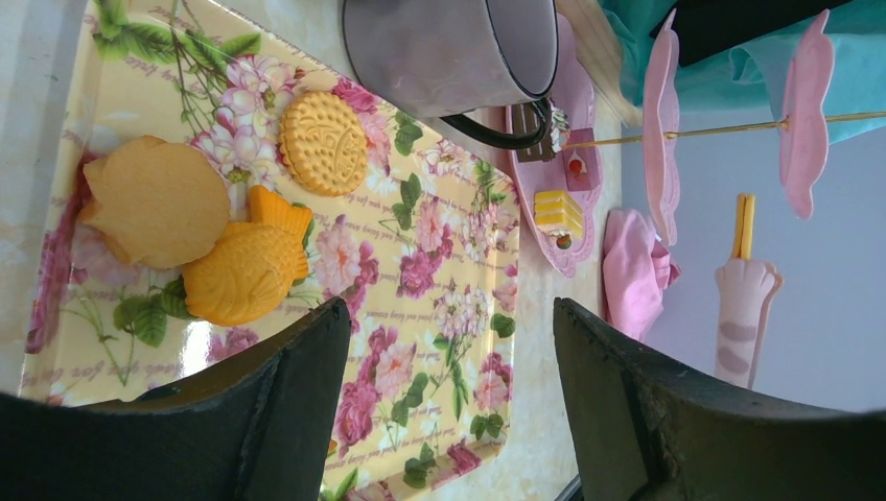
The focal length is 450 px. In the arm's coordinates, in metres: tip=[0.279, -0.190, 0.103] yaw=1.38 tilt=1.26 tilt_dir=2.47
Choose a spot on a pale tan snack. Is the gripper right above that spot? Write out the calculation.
Pale tan snack: pixel (321, 129)
Where the gripper would land: (286, 309)
Gap right in the picture ≈ 0.003 m
Gap up in the picture ≈ 0.081 m
Picture right, in the arm's axes = (cos(yaw), sin(yaw)) = (cos(1.38), sin(1.38)) = (0.190, 0.982)
Picture up, in the arm's axes = (-sin(yaw), cos(yaw)) = (-0.982, 0.190)
Move = gap right * picture right + gap up * picture up = 0.003 * (0.190, 0.982) + 0.081 * (-0.982, 0.190) = (-0.079, 0.018) m
Goal = tip + move = (0.279, -0.190) + (-0.079, 0.018) = (0.200, -0.172) m
Length of the move = sqrt((-0.079)^2 + 0.018^2) = 0.081 m
Lined up (within 0.02 m)? 0.081 >= 0.02, so no
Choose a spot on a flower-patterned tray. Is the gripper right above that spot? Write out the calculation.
Flower-patterned tray: pixel (189, 77)
Where the gripper would land: (286, 309)
Gap right in the picture ≈ -0.050 m
Gap up in the picture ≈ 0.086 m
Picture right, in the arm's axes = (cos(yaw), sin(yaw)) = (cos(1.38), sin(1.38)) = (0.190, 0.982)
Picture up, in the arm's axes = (-sin(yaw), cos(yaw)) = (-0.982, 0.190)
Move = gap right * picture right + gap up * picture up = -0.050 * (0.190, 0.982) + 0.086 * (-0.982, 0.190) = (-0.094, -0.033) m
Goal = tip + move = (0.279, -0.190) + (-0.094, -0.033) = (0.185, -0.223) m
Length of the move = sqrt((-0.094)^2 + (-0.033)^2) = 0.100 m
Lined up (within 0.02 m)? 0.100 >= 0.02, so no
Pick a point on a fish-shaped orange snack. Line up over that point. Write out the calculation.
Fish-shaped orange snack: pixel (241, 277)
Where the gripper would land: (286, 309)
Gap right in the picture ≈ -0.033 m
Gap up in the picture ≈ 0.012 m
Picture right, in the arm's axes = (cos(yaw), sin(yaw)) = (cos(1.38), sin(1.38)) = (0.190, 0.982)
Picture up, in the arm's axes = (-sin(yaw), cos(yaw)) = (-0.982, 0.190)
Move = gap right * picture right + gap up * picture up = -0.033 * (0.190, 0.982) + 0.012 * (-0.982, 0.190) = (-0.018, -0.030) m
Goal = tip + move = (0.279, -0.190) + (-0.018, -0.030) = (0.261, -0.220) m
Length of the move = sqrt((-0.018)^2 + (-0.030)^2) = 0.035 m
Lined up to begin with (within 0.02 m)? 0.035 >= 0.02, so no
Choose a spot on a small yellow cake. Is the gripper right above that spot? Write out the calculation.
Small yellow cake: pixel (558, 216)
Where the gripper would land: (286, 309)
Gap right in the picture ≈ 0.250 m
Gap up in the picture ≈ 0.082 m
Picture right, in the arm's axes = (cos(yaw), sin(yaw)) = (cos(1.38), sin(1.38)) = (0.190, 0.982)
Picture up, in the arm's axes = (-sin(yaw), cos(yaw)) = (-0.982, 0.190)
Move = gap right * picture right + gap up * picture up = 0.250 * (0.190, 0.982) + 0.082 * (-0.982, 0.190) = (-0.033, 0.261) m
Goal = tip + move = (0.279, -0.190) + (-0.033, 0.261) = (0.246, 0.071) m
Length of the move = sqrt((-0.033)^2 + 0.261^2) = 0.263 m
Lined up (within 0.02 m)? 0.263 >= 0.02, so no
